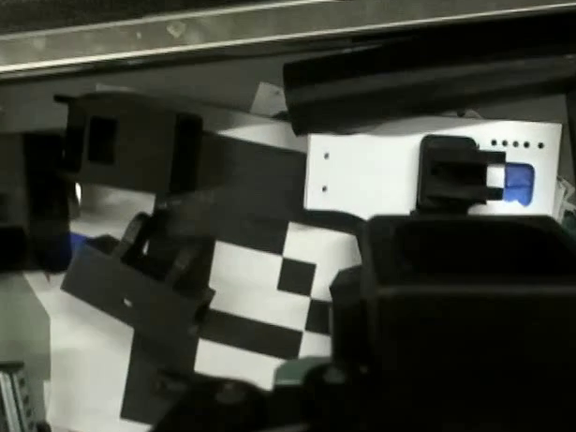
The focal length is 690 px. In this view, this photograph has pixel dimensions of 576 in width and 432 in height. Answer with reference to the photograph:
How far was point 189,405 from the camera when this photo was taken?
115 millimetres

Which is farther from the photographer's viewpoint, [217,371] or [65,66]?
[217,371]

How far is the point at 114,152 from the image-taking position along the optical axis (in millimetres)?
378

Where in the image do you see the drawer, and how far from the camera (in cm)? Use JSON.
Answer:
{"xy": [331, 21], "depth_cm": 32.1}

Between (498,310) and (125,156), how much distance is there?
27.9 cm

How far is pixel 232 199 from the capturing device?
1.341 feet

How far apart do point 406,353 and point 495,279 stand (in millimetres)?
23

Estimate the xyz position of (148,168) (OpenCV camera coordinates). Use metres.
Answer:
(-0.073, -0.025, 0.372)

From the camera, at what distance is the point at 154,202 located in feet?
1.376

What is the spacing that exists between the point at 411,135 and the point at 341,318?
248mm

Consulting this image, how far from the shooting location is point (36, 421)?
440mm

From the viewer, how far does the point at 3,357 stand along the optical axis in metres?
0.450

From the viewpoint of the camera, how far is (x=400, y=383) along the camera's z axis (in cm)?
13.3

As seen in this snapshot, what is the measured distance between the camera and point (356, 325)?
0.146 meters

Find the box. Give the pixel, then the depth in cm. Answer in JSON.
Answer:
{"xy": [493, 336], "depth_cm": 13.0}

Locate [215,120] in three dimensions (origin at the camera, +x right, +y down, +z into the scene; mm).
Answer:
(-41, -55, 407)

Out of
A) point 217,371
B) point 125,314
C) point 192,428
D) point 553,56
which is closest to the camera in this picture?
point 192,428

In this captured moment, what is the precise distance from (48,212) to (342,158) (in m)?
0.173

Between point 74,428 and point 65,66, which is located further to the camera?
point 74,428
